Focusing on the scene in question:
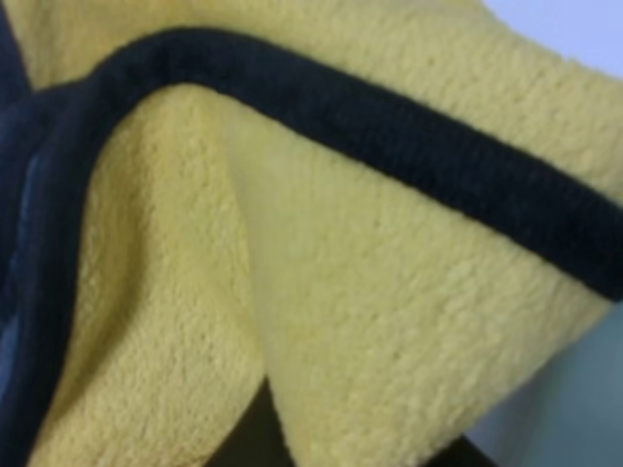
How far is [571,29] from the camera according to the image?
0.186 meters

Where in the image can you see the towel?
[342,292]

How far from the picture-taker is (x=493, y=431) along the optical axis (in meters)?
0.199

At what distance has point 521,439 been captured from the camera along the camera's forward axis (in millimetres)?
200

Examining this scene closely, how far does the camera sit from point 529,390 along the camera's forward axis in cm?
19.9

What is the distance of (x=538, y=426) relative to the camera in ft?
0.653

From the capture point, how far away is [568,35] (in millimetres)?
186

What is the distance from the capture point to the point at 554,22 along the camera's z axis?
0.186 meters
